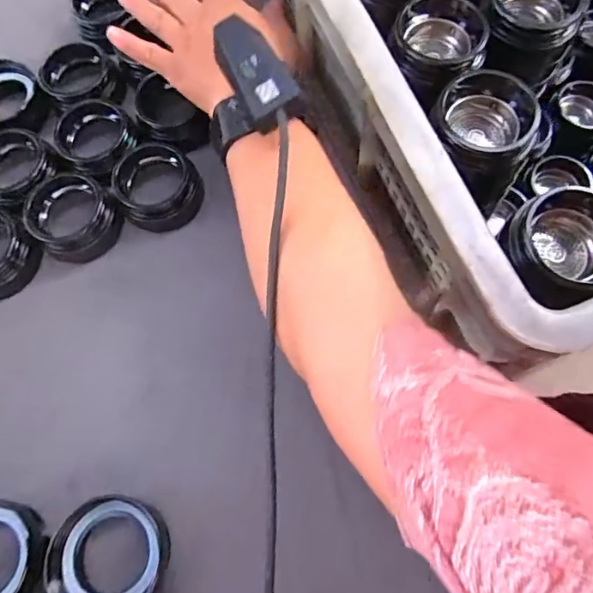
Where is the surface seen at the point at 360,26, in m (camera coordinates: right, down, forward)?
(0.042, -0.179, 0.331)

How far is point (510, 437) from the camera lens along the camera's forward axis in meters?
0.19

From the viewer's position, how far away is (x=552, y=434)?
19.5 cm

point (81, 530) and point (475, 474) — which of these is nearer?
point (475, 474)

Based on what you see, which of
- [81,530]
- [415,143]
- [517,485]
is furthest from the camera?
[81,530]

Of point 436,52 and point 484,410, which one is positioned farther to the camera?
point 436,52

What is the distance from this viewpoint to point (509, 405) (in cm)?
20.7

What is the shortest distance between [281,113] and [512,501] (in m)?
0.22

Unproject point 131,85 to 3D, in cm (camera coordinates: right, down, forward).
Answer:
(-15.1, -19.5, 47.0)

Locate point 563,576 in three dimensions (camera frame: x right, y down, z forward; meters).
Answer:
(0.082, 0.086, 0.163)

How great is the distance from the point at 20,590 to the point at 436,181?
34.6 centimetres

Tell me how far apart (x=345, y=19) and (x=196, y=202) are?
17.8 centimetres

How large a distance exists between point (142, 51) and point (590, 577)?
1.410 ft

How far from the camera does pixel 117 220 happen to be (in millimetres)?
425

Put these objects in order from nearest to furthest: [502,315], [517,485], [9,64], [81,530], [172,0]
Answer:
[517,485], [502,315], [81,530], [172,0], [9,64]

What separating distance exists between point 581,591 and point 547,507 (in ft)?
0.08

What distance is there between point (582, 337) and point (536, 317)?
2.3 cm

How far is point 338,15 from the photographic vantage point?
1.101 ft

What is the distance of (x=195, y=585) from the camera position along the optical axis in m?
0.35

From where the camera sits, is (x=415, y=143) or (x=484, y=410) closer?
(x=484, y=410)

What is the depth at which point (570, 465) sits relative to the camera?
181 millimetres

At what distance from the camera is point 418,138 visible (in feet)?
0.99

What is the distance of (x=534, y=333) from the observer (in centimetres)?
26.0
